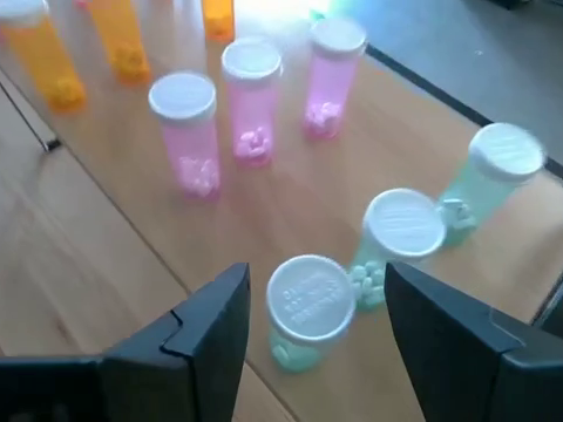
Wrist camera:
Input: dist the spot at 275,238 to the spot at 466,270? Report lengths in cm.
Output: 9.6 centimeters
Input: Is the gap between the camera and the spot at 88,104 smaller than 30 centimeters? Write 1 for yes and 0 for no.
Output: 1
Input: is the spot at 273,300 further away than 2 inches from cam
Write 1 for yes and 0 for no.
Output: 1
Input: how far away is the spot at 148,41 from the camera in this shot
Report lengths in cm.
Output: 26.5 centimeters
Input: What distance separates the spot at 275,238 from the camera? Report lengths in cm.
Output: 19.0 centimeters
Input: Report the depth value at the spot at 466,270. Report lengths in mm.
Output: 187 millimeters
